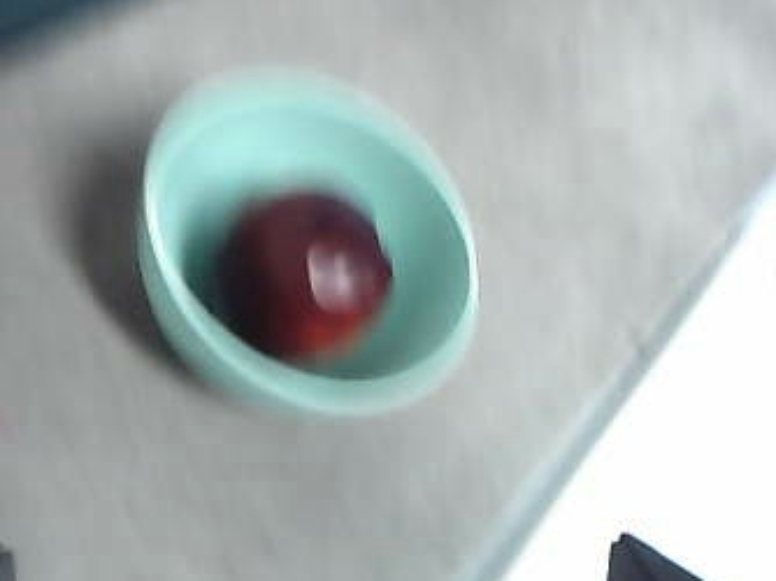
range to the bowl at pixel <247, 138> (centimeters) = 38.1
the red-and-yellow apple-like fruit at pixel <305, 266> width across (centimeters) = 5.7
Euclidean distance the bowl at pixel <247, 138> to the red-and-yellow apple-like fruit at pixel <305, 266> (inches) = 2.5
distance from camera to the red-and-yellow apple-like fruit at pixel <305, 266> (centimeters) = 34.5
